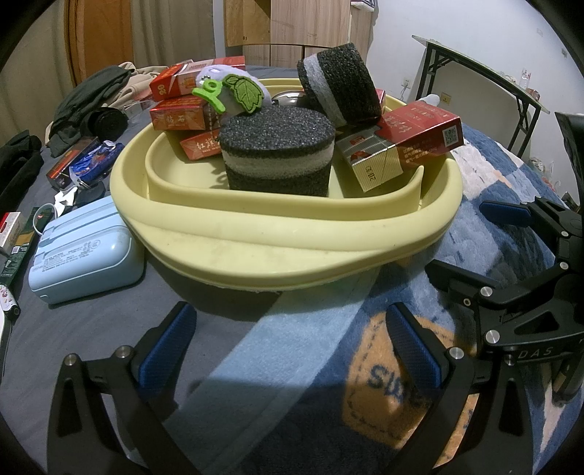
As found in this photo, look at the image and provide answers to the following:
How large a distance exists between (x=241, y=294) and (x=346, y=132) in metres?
0.133

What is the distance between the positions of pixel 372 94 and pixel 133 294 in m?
0.195

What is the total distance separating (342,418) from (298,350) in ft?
0.128

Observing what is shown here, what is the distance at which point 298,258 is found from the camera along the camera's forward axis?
3.06 inches

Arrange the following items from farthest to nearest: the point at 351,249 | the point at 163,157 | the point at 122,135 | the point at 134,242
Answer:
the point at 122,135 > the point at 163,157 > the point at 134,242 > the point at 351,249

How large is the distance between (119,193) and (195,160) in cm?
9.0

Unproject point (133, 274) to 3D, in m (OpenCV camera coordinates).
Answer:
(-0.090, 0.020, 0.108)

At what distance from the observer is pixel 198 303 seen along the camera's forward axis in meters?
0.107

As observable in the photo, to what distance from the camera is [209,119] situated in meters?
0.144

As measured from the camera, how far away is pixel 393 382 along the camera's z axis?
0.267 feet

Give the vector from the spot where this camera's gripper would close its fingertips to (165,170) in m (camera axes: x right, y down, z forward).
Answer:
(-0.097, -0.090, 0.023)

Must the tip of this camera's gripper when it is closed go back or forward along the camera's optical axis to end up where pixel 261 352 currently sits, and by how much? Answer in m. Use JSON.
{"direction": "back", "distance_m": 0.041}

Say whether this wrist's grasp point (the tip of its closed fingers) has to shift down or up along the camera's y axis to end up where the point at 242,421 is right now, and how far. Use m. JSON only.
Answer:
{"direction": "down", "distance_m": 0.042}

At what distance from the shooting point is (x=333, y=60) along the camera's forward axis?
0.112 m

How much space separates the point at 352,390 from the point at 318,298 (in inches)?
1.88

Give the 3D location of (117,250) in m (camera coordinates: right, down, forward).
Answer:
(-0.093, 0.006, 0.096)

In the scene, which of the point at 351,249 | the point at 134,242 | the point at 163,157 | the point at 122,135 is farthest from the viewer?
the point at 122,135

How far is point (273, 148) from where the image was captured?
0.092 m

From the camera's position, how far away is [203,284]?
11.4 centimetres

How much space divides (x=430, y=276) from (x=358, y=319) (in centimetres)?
5.2

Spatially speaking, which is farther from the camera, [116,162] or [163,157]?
[163,157]

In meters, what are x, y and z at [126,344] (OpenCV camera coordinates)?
(-0.089, 0.057, 0.089)

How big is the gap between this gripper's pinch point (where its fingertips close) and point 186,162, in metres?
0.142

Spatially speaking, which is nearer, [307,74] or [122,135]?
[307,74]

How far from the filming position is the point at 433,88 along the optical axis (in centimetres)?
113.2

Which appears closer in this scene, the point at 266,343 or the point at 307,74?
the point at 266,343

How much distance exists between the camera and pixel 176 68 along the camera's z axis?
0.139 m
